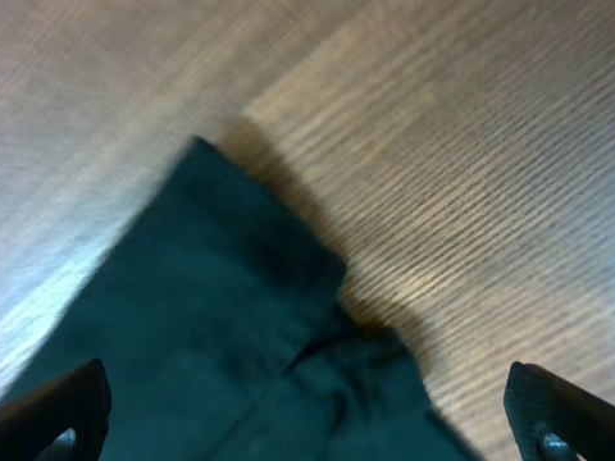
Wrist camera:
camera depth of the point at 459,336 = 137 millimeters
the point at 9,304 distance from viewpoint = 174 millimeters
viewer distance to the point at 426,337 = 140 millimeters
